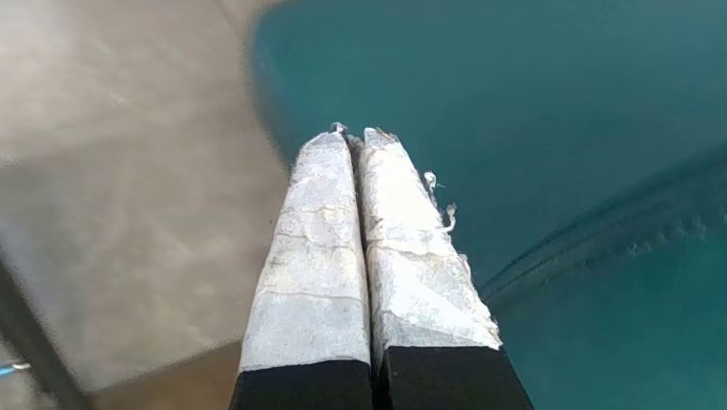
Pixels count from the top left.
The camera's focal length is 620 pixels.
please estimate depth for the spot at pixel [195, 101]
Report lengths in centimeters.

126.6cm

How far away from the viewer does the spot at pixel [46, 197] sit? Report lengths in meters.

1.060m

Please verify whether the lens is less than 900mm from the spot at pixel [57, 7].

no

